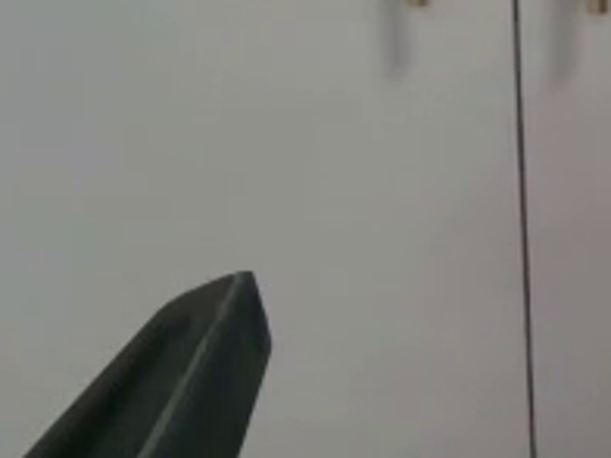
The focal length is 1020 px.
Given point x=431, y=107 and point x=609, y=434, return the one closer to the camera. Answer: Point x=431, y=107
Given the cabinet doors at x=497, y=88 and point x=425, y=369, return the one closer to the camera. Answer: The cabinet doors at x=497, y=88
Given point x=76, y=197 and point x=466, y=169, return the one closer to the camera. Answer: Point x=466, y=169
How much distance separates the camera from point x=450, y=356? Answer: 23.4 in
